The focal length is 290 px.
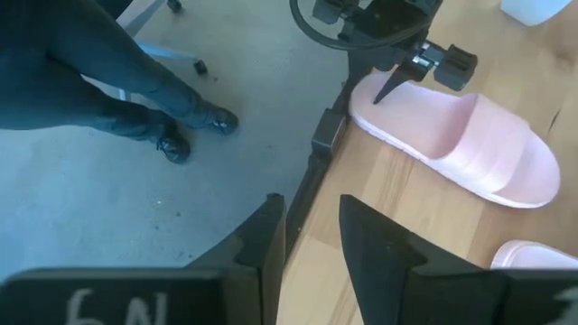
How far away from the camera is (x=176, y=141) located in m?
1.194

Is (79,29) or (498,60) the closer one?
(498,60)

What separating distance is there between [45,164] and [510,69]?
1649mm

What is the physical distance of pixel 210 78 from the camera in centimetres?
130.0

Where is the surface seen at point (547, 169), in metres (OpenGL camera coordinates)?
(0.313, -0.008, -0.346)

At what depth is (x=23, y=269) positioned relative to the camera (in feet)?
3.964

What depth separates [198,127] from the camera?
119.0 centimetres

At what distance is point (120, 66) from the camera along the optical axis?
0.728 metres

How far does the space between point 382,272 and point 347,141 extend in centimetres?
32.6

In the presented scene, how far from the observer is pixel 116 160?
4.149 feet

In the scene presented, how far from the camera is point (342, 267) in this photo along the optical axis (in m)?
0.357

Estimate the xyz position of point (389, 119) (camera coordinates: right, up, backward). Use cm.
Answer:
(13.7, 5.6, -38.5)

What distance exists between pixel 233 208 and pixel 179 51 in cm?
73.3

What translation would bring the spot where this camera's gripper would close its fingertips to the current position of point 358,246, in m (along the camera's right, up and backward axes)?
(0.011, -0.006, 0.024)

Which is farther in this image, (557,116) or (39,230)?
(39,230)

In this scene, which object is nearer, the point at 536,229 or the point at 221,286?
the point at 221,286

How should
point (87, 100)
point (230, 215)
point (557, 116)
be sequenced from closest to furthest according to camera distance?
1. point (557, 116)
2. point (87, 100)
3. point (230, 215)

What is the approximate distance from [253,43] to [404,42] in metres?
1.142

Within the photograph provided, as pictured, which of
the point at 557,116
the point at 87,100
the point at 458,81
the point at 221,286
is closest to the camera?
the point at 221,286

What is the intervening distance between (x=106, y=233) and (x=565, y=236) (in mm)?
1394

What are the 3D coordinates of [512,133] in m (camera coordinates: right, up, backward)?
(0.246, 0.032, -0.314)

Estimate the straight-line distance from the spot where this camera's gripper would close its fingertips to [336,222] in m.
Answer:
0.270

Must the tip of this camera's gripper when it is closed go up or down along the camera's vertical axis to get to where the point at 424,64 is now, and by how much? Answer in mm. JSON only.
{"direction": "up", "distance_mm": 121}

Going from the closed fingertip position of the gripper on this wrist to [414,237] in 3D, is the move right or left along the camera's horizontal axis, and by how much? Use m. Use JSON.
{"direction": "right", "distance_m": 0.021}

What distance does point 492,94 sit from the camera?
37.9cm

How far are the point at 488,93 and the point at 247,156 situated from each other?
3.078 ft

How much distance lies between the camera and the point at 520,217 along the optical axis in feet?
1.141
